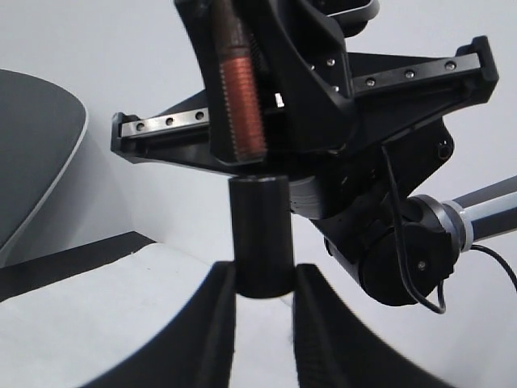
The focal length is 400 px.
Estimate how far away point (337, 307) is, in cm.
8.9
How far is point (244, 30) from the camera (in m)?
0.11
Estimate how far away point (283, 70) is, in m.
0.13
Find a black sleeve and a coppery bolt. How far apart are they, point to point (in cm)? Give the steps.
Black sleeve: at (260, 222), depth ≈ 11.0 cm
Coppery bolt: at (240, 97), depth ≈ 11.5 cm
Offset across the image ≈ 3.6 cm
Depth offset = 11.5 - 11.0 = 0.5 cm
Distance = sqrt(offset across the image^2 + depth offset^2) = sqrt(3.6^2 + 0.5^2) = 3.6 cm
